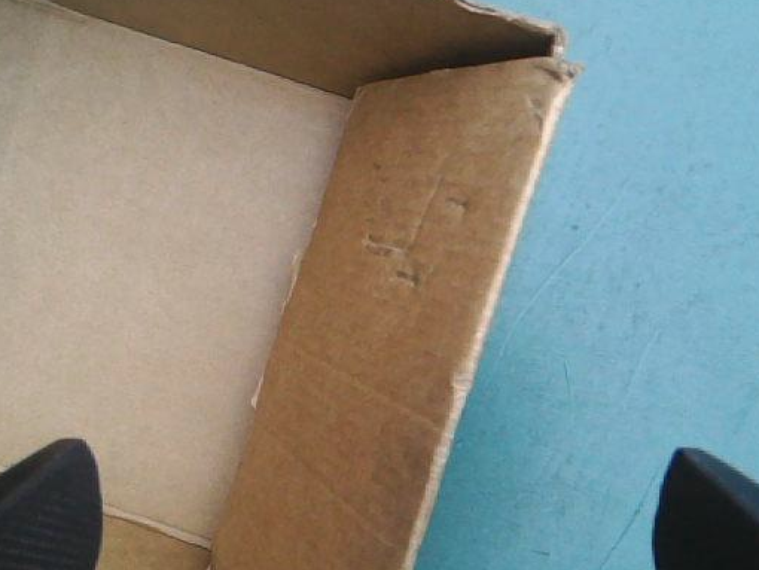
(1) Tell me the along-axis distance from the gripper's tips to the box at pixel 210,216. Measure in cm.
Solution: 17.1 cm
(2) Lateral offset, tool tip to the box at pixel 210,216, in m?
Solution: Left by 0.063 m
